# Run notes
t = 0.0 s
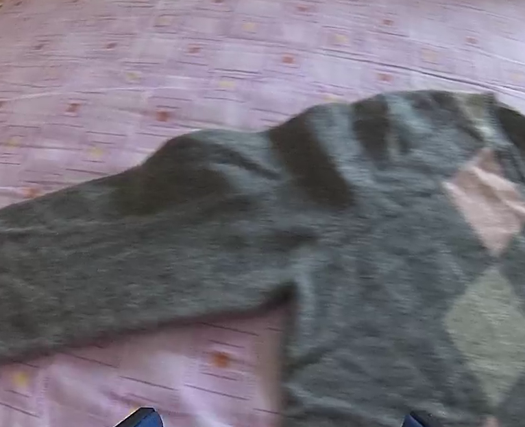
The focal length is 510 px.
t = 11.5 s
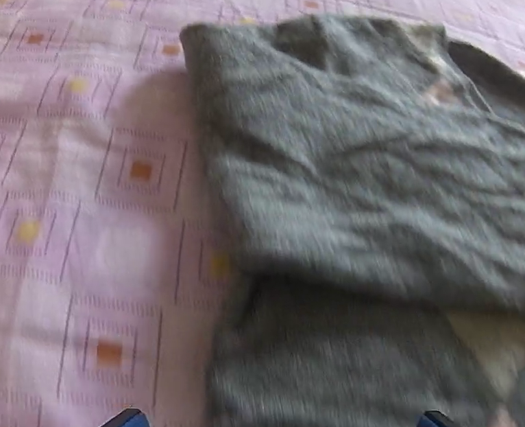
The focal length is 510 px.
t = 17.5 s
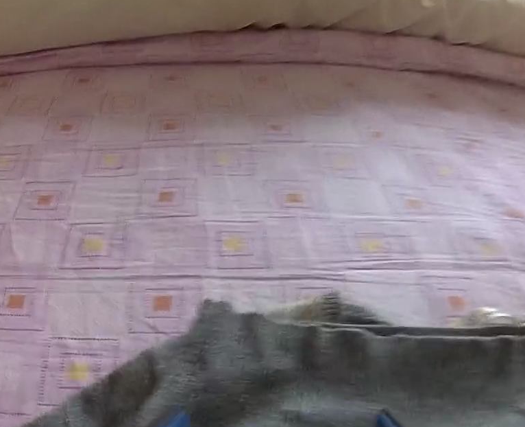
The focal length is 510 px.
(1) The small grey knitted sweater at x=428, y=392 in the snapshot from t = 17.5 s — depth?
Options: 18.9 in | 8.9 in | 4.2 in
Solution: 8.9 in
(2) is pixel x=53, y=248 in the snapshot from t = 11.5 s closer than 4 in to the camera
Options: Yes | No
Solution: No
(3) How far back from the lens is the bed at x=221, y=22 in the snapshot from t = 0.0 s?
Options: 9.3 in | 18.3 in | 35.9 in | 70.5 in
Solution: 18.3 in
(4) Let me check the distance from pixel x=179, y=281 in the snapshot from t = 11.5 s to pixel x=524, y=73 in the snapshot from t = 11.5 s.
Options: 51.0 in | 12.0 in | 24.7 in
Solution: 12.0 in
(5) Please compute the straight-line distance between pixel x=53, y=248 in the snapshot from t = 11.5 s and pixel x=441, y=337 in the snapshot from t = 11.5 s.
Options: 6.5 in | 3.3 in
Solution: 6.5 in
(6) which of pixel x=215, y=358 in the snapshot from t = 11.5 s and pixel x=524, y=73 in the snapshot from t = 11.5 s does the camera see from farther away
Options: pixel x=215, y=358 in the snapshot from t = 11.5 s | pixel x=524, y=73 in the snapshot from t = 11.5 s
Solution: pixel x=524, y=73 in the snapshot from t = 11.5 s
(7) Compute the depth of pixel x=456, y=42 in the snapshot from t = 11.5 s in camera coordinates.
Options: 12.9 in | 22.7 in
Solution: 12.9 in
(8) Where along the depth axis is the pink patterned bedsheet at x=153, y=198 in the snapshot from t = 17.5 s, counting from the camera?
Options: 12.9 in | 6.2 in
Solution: 12.9 in
